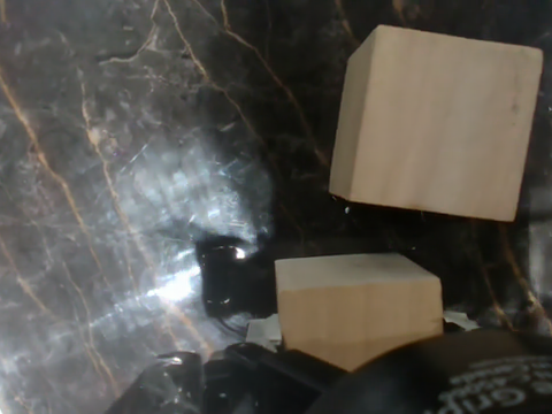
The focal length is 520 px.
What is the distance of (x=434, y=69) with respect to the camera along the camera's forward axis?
18.0cm

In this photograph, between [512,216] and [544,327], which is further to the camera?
[544,327]

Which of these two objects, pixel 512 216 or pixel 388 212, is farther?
pixel 388 212

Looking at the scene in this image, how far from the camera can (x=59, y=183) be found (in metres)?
0.23

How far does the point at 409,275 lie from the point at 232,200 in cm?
9.3

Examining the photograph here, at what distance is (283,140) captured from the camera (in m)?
0.24

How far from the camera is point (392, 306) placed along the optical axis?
6.67 inches

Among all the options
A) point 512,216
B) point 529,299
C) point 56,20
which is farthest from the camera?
point 529,299

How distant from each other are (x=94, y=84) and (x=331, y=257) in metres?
0.13

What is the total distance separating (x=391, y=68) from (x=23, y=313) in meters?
0.19

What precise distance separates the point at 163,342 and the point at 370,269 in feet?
0.35

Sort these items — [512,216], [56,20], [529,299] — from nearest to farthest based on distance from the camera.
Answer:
[512,216]
[56,20]
[529,299]

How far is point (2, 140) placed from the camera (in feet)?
0.75

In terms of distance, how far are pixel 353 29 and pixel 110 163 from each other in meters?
0.12

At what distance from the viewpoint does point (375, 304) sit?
169 mm

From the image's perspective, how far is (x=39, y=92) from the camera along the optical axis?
22.8 cm

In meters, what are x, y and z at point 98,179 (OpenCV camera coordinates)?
(-0.080, -0.012, 0.233)

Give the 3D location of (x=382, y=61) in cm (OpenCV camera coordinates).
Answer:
(3.6, -5.0, 17.9)

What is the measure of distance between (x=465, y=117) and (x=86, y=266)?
0.17 meters

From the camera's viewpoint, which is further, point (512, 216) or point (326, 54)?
point (326, 54)

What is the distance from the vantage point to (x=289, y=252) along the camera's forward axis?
24.0cm

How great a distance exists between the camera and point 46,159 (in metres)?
0.23

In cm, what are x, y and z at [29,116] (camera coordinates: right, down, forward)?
(-10.9, -4.0, 22.9)
